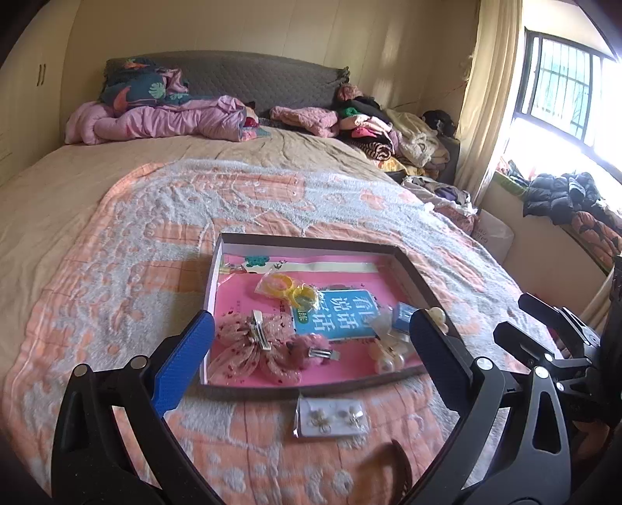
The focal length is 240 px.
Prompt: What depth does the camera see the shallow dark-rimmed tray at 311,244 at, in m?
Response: 0.373 metres.

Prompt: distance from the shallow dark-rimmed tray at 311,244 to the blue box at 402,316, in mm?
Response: 184 millimetres.

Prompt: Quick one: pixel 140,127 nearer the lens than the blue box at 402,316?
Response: No.

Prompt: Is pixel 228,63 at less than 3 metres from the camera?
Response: Yes.

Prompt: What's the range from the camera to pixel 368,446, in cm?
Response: 16.1 centimetres.

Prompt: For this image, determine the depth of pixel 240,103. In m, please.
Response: 1.027 metres.

